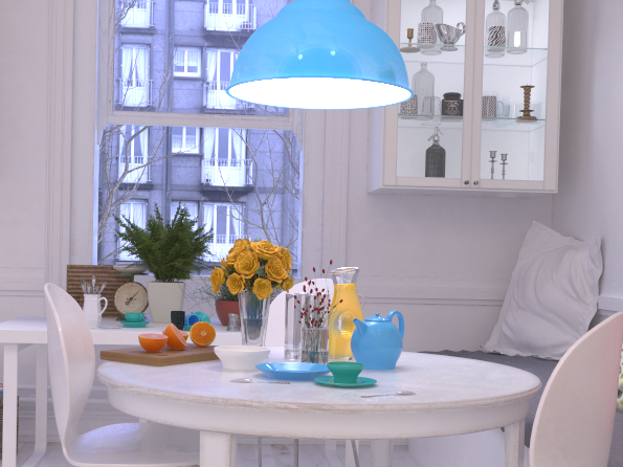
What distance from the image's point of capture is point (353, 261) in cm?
460

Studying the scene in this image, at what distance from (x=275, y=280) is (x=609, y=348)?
1.18 meters

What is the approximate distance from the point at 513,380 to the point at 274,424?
2.30 ft

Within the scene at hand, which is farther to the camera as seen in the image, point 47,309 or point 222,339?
point 222,339

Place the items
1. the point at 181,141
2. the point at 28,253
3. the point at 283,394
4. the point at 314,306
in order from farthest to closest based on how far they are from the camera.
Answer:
the point at 181,141
the point at 28,253
the point at 314,306
the point at 283,394

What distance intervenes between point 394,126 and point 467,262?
0.86m

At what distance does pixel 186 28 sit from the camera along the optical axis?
4681 mm

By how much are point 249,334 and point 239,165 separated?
17.5ft

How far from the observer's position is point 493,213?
4.67 meters

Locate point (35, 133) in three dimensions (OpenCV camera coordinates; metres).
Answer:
(-1.33, -0.48, 4.45)

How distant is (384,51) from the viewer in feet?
8.72

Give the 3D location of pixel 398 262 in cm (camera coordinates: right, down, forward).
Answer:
(43, 14, 462)

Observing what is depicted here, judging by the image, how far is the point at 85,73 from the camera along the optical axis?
14.8 feet

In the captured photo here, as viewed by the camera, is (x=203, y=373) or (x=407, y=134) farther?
(x=407, y=134)

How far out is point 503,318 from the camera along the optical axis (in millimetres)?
4534

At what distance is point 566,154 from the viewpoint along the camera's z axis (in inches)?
179

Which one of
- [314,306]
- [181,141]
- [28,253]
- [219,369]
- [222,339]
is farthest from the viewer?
[181,141]

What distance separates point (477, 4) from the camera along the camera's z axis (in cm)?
428

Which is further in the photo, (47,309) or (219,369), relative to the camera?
(219,369)

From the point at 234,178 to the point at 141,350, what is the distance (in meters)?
5.40

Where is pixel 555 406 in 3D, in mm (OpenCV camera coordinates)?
(389, 277, 1480)

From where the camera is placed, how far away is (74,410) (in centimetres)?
236

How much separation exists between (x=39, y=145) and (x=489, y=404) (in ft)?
10.1
